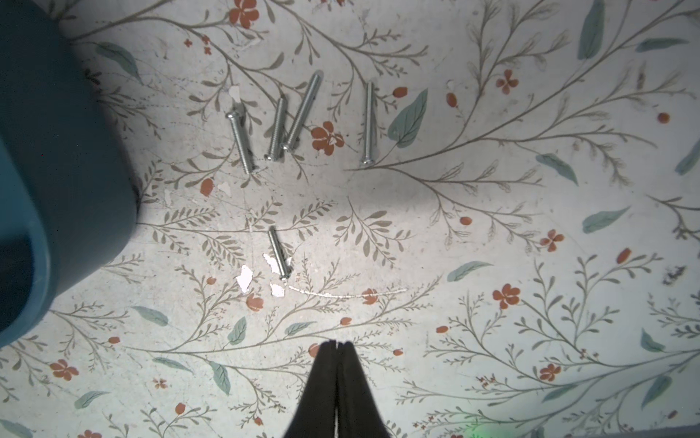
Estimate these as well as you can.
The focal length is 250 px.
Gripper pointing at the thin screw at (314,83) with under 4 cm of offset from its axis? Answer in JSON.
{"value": false}
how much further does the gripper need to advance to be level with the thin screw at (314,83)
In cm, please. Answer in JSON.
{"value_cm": 9.6}
